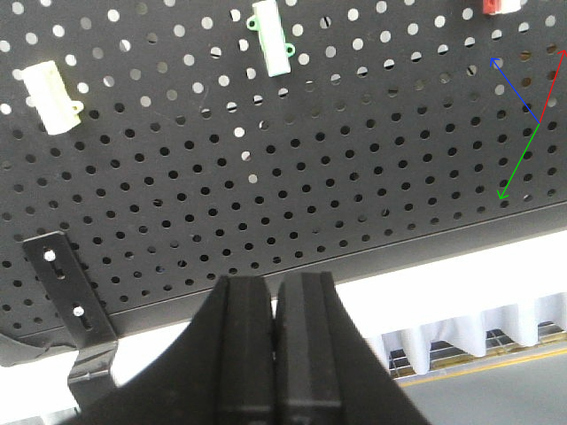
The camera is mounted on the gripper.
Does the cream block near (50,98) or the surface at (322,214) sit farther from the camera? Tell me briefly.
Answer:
Farther: the surface at (322,214)
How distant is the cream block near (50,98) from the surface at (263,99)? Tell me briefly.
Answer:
About 11.6 centimetres.
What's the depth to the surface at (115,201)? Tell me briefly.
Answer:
27.8 centimetres or so.
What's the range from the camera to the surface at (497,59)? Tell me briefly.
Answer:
I'd estimate 26.5 centimetres.
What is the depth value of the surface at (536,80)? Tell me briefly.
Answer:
It's about 26.8 centimetres away.
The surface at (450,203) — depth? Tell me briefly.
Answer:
It's 29.5 centimetres away.
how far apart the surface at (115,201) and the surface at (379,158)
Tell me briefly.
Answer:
About 17.0 centimetres.
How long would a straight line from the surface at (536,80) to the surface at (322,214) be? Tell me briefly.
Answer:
That's roughly 15.4 centimetres.
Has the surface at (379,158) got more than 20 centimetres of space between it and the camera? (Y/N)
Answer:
Y
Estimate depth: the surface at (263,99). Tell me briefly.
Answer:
Somewhere near 26.0 centimetres.
